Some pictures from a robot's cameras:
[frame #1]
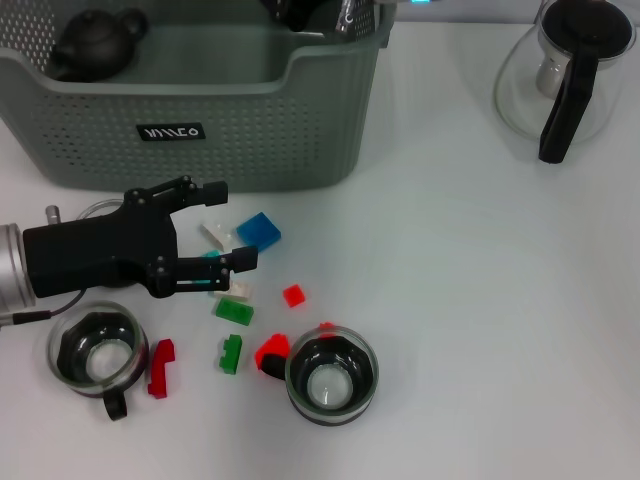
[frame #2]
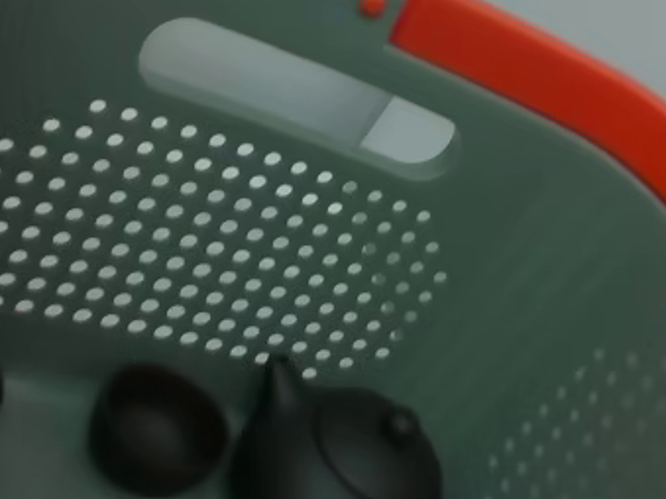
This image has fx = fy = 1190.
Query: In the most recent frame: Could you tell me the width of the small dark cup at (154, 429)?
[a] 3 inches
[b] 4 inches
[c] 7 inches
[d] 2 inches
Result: [d] 2 inches
